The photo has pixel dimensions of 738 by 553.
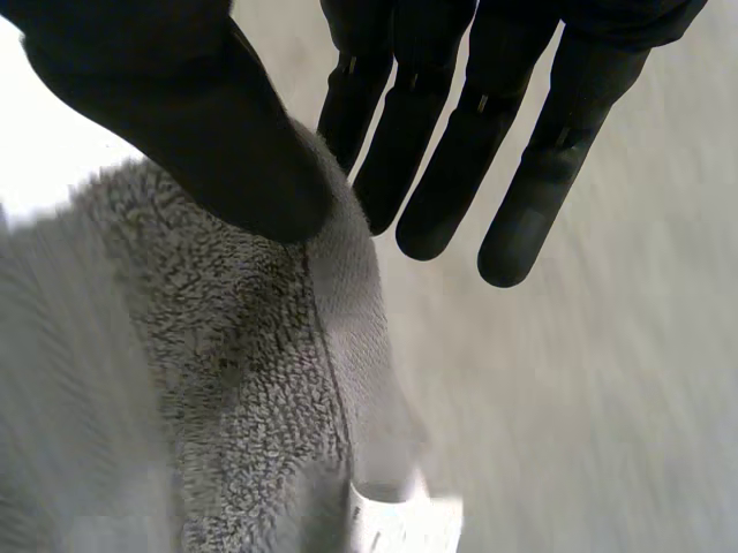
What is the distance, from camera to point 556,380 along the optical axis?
0.533 m

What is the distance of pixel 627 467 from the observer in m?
0.514

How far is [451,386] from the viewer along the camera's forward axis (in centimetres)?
57.0

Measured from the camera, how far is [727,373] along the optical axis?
48.2 centimetres

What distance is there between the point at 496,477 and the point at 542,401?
0.113 meters

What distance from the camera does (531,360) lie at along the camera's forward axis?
54.1cm

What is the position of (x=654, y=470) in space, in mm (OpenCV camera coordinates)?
(325, 223, 506)

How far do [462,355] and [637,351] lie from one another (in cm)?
19.3

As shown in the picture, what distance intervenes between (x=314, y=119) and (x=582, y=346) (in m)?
0.442

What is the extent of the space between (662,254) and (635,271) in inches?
1.27

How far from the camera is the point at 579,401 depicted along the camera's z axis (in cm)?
52.6

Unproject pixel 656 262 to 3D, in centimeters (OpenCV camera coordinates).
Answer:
(32.2, -1.2, 49.7)

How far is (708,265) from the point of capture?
483 millimetres

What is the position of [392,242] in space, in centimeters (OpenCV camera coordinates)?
(3.5, -3.9, 58.5)

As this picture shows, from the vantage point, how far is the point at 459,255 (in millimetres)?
561

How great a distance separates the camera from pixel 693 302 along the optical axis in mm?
489

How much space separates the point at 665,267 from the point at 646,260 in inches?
0.82

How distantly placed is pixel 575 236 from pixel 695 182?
0.431 ft
